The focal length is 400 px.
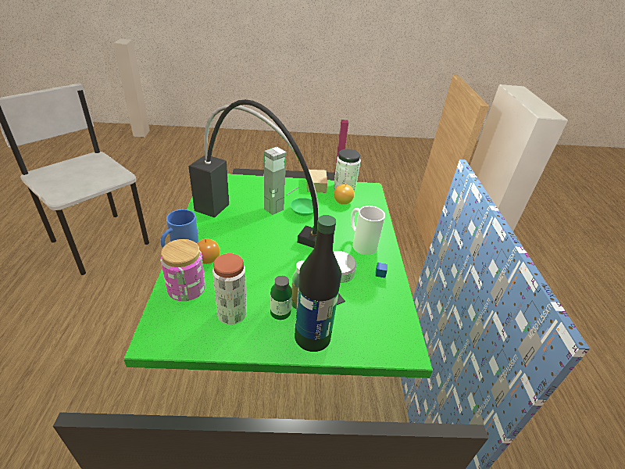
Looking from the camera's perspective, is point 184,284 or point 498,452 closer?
point 184,284

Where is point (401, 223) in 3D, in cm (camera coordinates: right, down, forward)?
(62.2, -7.4, 278.4)

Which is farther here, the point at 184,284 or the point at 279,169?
the point at 279,169

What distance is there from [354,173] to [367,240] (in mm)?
293

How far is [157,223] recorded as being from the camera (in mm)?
2580

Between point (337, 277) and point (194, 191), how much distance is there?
57.7 centimetres

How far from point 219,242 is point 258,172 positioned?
1.311 metres

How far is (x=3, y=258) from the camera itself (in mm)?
2227

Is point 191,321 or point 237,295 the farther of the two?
point 191,321

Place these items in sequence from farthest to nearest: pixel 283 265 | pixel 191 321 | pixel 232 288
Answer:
pixel 283 265 > pixel 191 321 > pixel 232 288

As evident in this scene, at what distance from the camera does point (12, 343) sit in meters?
1.811

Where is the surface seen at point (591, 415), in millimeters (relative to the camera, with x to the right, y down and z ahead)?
(1234, 799, 1753)

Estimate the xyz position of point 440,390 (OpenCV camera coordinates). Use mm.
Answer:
(438, 534, 1360)

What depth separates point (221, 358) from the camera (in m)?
0.770

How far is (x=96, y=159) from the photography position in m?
2.251

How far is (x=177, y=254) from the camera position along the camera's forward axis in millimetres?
820

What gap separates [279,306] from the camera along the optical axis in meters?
0.829

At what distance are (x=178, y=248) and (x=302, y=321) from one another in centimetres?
30.8

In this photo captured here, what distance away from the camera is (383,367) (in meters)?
0.782

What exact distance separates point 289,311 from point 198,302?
0.205 m

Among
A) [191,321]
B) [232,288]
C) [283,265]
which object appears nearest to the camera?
[232,288]

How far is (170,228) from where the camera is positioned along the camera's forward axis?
94.9 centimetres

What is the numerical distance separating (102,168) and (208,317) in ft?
5.641
